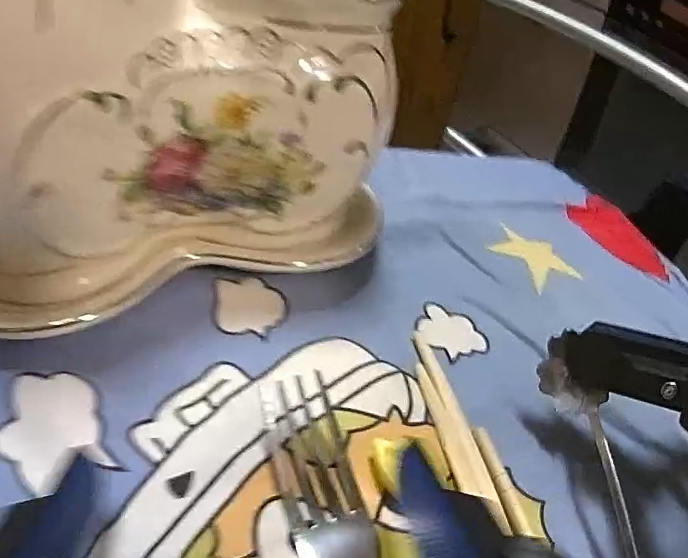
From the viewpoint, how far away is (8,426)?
0.126 metres

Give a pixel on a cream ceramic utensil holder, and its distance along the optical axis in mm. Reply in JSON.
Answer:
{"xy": [132, 106], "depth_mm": 116}

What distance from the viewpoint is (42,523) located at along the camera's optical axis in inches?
2.96

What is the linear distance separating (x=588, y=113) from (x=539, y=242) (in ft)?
1.149

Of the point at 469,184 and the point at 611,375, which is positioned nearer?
the point at 611,375

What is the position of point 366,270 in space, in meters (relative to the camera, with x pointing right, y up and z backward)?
(0.010, 0.004, -0.223)

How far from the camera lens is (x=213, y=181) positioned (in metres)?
0.152

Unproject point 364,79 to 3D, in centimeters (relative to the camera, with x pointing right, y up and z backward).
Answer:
(0.8, 6.1, -15.1)

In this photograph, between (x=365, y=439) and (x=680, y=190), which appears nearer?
(x=365, y=439)

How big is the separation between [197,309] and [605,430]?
168 mm

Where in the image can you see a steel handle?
(665, 81)

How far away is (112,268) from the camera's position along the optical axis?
5.95 inches

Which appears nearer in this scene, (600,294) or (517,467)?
(517,467)

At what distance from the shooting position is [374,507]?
140 millimetres

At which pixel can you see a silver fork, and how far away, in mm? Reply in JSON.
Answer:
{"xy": [332, 522], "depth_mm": 133}

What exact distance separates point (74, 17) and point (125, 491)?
124 mm

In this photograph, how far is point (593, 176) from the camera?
548 millimetres

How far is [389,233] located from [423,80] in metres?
0.589

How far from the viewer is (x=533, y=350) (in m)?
0.209

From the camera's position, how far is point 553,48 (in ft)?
1.741
